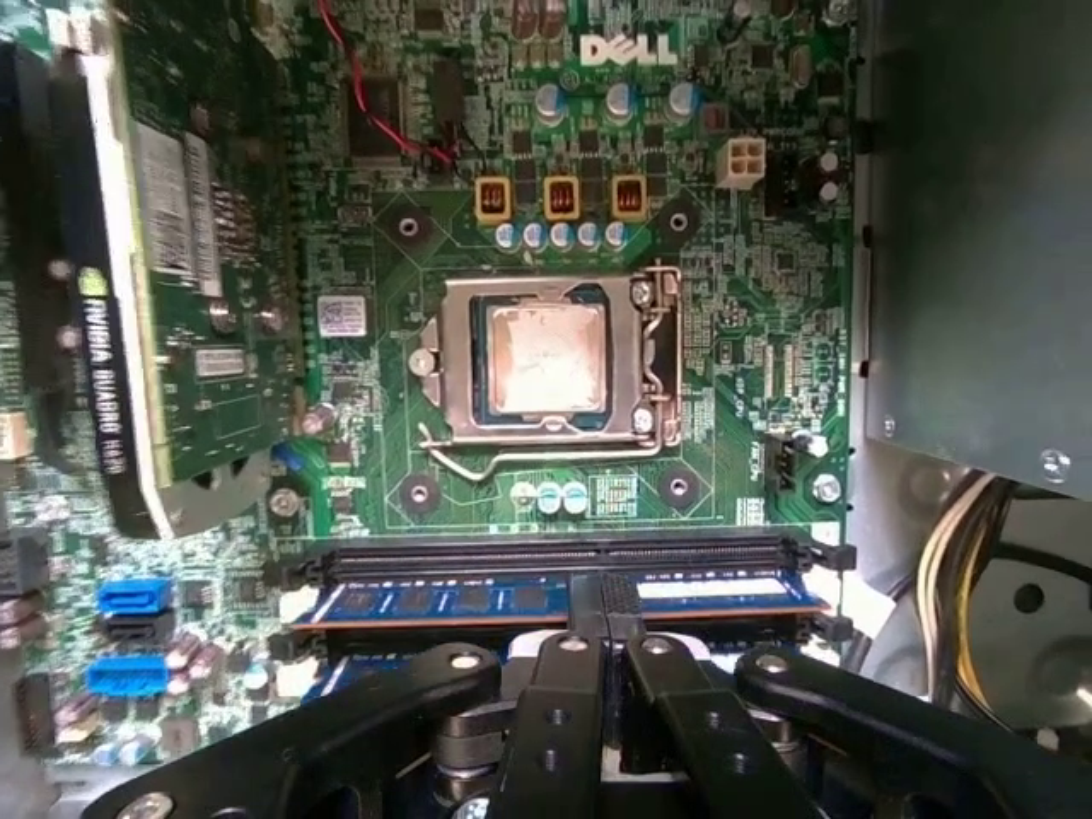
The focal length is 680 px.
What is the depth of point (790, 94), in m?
0.185
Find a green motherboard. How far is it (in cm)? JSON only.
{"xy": [551, 307], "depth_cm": 18.6}
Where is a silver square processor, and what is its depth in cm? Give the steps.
Position in the image: (548, 345)
Endpoints: (488, 359), (604, 359)
Size in the image = 604 - 488 = 116 px
True size: about 3.2 cm
Distance = focal length * true size / size in the image = 680 * 3.2 / 116 = 18.8 cm
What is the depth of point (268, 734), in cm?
9.0
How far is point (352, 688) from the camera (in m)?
0.103
